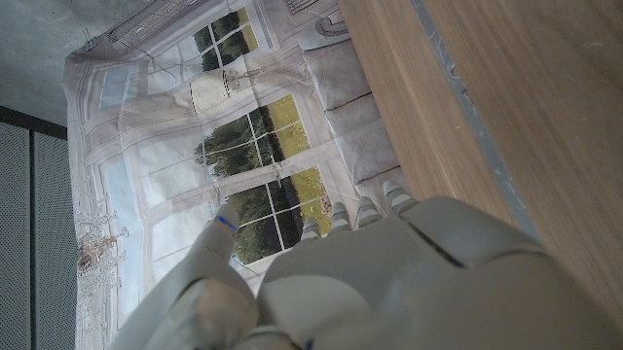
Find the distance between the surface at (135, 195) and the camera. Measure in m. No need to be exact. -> 0.53 metres
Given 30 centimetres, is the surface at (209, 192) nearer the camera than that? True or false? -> false
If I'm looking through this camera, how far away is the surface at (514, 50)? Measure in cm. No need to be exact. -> 16 centimetres
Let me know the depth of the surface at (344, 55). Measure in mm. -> 568 millimetres
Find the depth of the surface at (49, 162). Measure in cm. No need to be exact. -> 114 centimetres
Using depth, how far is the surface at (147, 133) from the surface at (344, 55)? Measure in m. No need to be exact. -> 0.55 metres
